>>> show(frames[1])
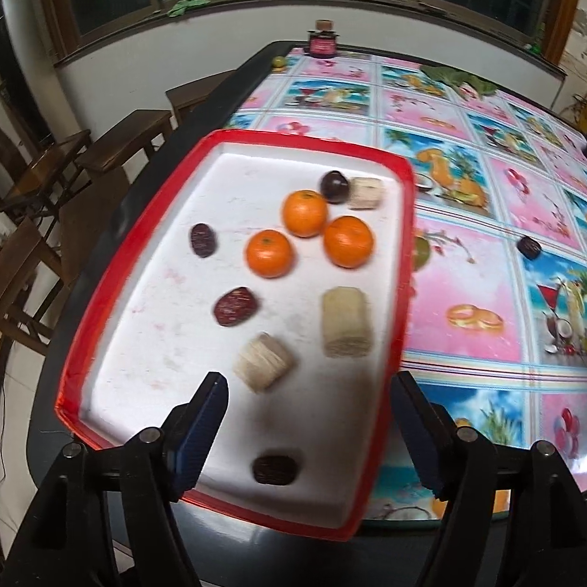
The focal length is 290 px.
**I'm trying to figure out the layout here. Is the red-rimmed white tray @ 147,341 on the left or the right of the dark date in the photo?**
left

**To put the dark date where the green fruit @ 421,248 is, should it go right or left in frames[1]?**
right

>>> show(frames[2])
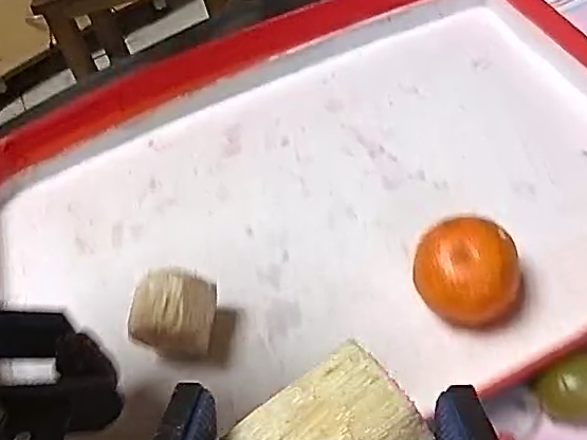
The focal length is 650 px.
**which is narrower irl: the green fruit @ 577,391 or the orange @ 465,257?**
the green fruit

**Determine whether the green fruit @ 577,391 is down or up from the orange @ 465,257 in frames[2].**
down

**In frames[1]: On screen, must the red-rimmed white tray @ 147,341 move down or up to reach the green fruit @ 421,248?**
up

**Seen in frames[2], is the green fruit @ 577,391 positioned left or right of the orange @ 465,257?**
right

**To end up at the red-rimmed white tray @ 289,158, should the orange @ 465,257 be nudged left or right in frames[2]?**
left

